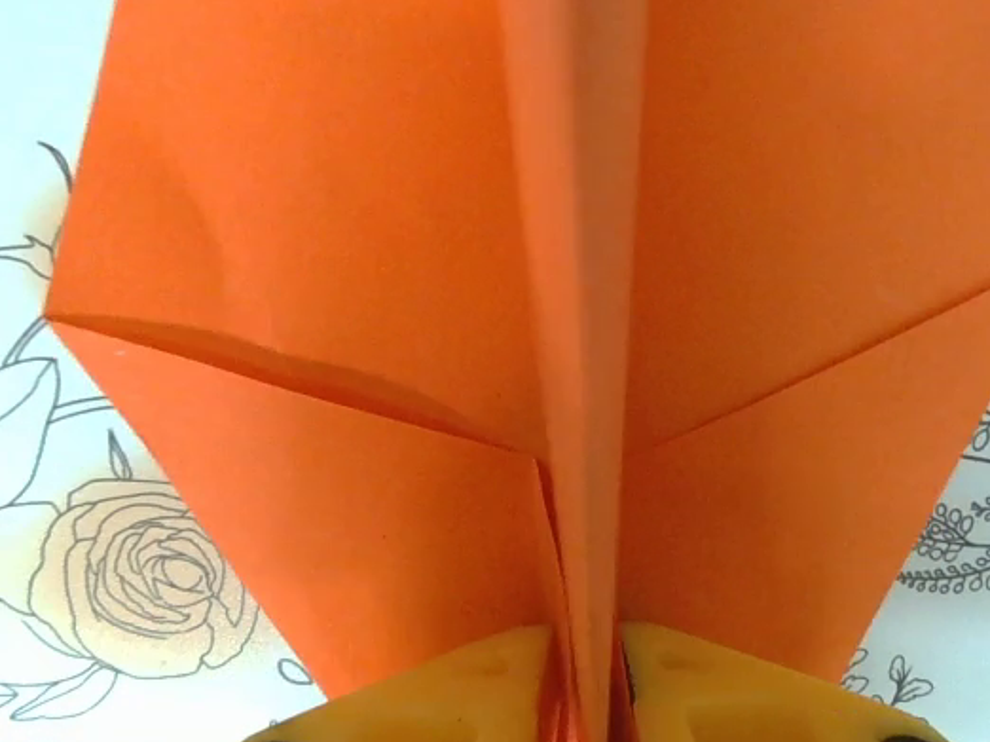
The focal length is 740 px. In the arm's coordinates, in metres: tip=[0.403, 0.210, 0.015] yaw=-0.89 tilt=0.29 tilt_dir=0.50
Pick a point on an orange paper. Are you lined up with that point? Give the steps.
Orange paper: at (516, 270)
Going straight down, the gripper lands at: (583, 657)
Offset right in the image ≈ -0.007 m
Offset up in the image ≈ 0.048 m
Image right, in the arm's axes = (cos(yaw), sin(yaw)) = (cos(-0.89), sin(-0.89)) = (0.629, -0.777)
Image up, in the arm's axes = (-sin(yaw), cos(yaw)) = (0.777, 0.629)
Move = offset right × image right + offset up × image up = -0.007 × (0.629, -0.777) + 0.048 × (0.777, 0.629) = (0.033, 0.036) m
Target = tip + move = (0.403, 0.210) + (0.033, 0.036) = (0.436, 0.246) m
Length of the move = √(0.033² + 0.036²) = 0.049 m
Lined up (within 0.02 m)? 0.049 ≥ 0.02, so no
